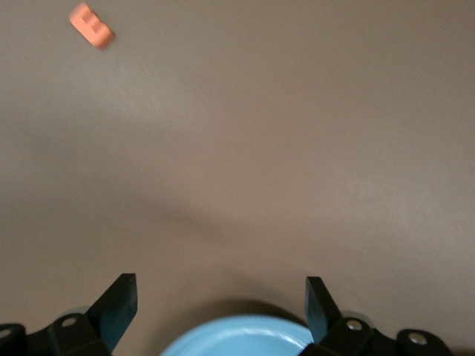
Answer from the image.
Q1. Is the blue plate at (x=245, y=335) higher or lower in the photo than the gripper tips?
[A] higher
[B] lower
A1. B

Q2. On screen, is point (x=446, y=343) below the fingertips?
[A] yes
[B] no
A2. A

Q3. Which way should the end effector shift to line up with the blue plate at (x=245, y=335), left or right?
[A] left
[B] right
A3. B

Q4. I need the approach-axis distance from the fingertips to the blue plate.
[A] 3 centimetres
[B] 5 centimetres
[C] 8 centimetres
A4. C

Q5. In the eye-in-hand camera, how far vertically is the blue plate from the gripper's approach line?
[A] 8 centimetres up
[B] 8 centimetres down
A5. B

